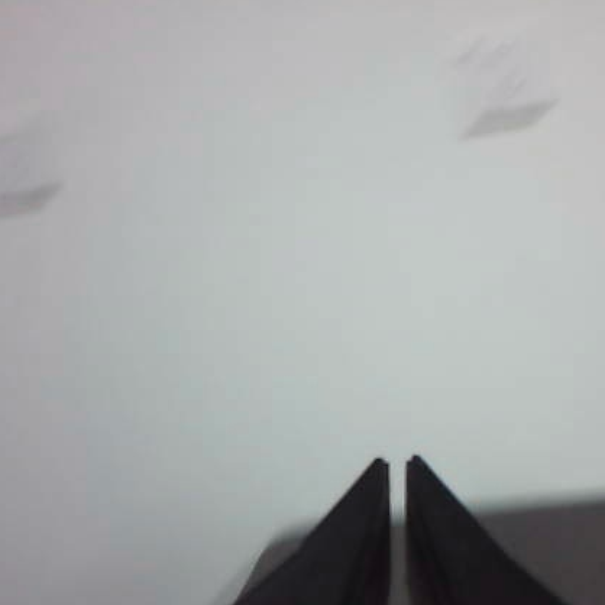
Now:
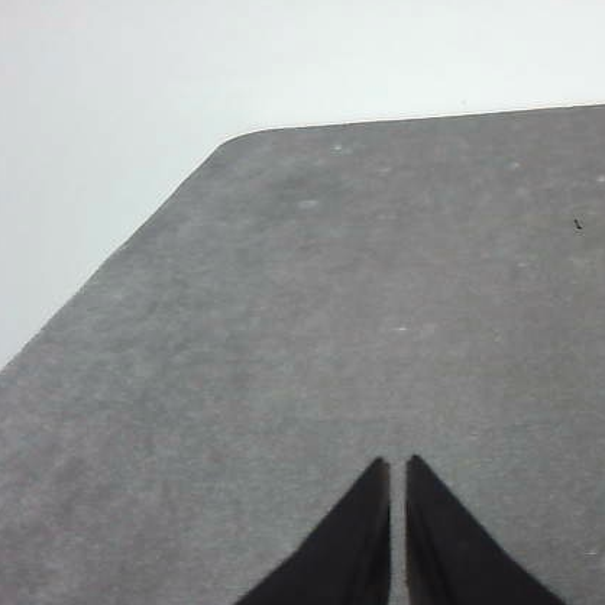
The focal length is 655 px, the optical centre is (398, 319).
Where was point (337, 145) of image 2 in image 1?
hidden
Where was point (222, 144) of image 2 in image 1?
[246, 567]
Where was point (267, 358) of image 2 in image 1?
out of view
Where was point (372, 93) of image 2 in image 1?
hidden
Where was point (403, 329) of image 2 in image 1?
out of view
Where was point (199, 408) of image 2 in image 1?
out of view
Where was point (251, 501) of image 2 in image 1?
out of view
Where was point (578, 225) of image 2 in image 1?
out of view
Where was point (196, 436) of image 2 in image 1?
out of view
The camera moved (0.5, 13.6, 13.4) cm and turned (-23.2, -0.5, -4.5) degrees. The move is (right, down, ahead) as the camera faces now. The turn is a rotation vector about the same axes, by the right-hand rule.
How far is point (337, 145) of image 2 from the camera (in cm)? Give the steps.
Same point in image 1: hidden, so can't triangulate
Depth ≈ 66.3 cm
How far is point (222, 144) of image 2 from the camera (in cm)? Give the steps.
Same point in image 1: (246, 567)
Lens distortion: small
Corrected for the turn = (246, 567) rotated by (23.2, 0.5, 4.5) degrees = (253, 279)
Shift in y = 279 - 144 = 135 px
Pixels from centre = 279 - 319 = -40 px
Depth = (focal length · move down - pixels from centre · move ahead) / shift = (655 · 13.6 - (-40) · 13.4) / 135 = (8908 - (-536)) / 135 = 9444 / 135 = 70.0 cm
